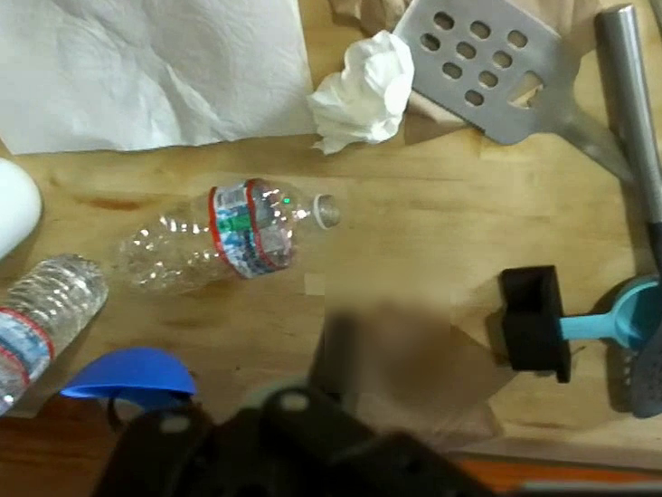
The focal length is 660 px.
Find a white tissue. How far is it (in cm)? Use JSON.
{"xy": [358, 100], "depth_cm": 46.6}
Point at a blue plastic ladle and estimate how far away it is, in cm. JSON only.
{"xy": [628, 323], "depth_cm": 54.4}
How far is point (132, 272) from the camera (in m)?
0.558
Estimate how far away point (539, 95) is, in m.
0.482
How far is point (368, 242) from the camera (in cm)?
56.7
